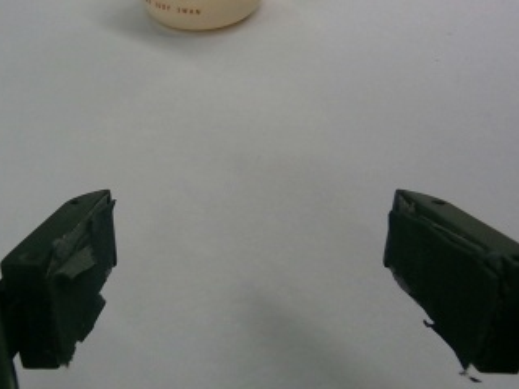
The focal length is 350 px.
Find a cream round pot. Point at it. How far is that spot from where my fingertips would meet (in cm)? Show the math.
Where the fingertips would meet: at (244, 214), depth ≈ 11.2 cm
Cream round pot: at (206, 18), depth ≈ 26.2 cm
Ahead = object depth - fingertip depth = 26.2 - 11.2 = 15.0 cm
Right of the fingertips ≈ -1.6 cm
Down from the fingertips ≈ -13.7 cm
Distance = sqrt(ahead^2 + right^2 + down^2) = sqrt(15.0^2 + (-1.6)^2 + (-13.7)^2) = 20.4 cm
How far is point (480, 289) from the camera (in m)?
0.07
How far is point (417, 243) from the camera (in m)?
0.08
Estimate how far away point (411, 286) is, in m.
0.09
